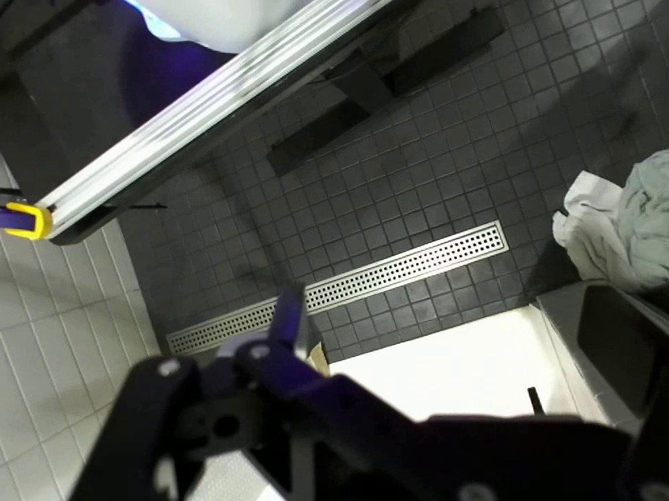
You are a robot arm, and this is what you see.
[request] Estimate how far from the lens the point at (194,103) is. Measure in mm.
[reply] 421 millimeters
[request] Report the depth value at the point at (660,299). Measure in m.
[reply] 0.981 meters
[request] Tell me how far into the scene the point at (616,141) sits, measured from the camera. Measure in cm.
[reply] 109.0 centimeters
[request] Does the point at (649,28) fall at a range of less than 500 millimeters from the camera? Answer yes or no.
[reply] no
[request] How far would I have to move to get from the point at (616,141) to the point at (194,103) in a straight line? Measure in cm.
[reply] 99.4 centimeters
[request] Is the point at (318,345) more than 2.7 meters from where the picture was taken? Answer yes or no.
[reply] no
